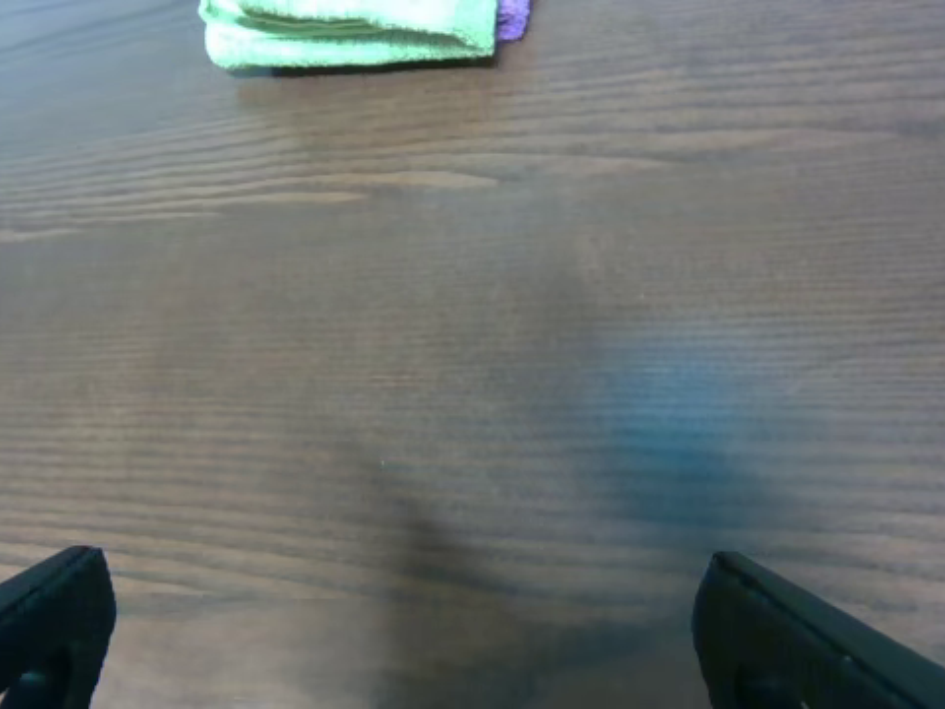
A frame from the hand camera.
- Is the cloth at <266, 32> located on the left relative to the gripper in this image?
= yes
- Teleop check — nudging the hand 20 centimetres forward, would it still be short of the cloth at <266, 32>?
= yes
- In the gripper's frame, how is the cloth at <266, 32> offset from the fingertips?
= left: 7.2 centimetres / up: 7.8 centimetres / forward: 31.9 centimetres
